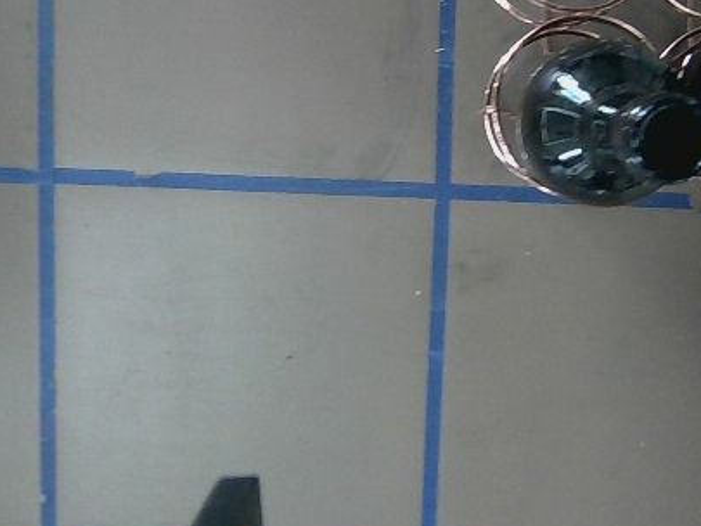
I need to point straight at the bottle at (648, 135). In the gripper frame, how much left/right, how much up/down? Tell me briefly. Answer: It's 4.9 cm to the right and 6.8 cm up.
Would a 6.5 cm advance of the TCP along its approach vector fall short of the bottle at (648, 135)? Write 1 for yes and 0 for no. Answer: 1
